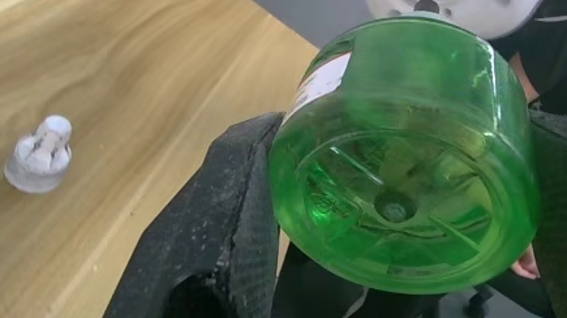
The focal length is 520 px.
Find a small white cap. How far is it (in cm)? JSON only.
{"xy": [41, 157], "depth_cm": 25.6}
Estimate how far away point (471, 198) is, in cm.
7.9
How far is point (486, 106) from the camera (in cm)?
7.8
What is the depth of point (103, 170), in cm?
29.5
